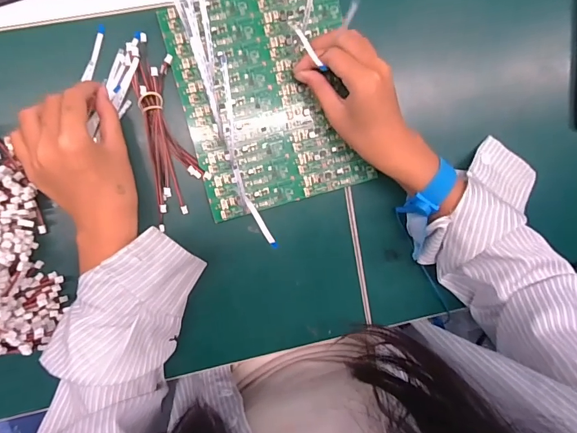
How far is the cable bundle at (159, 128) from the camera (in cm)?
37.0
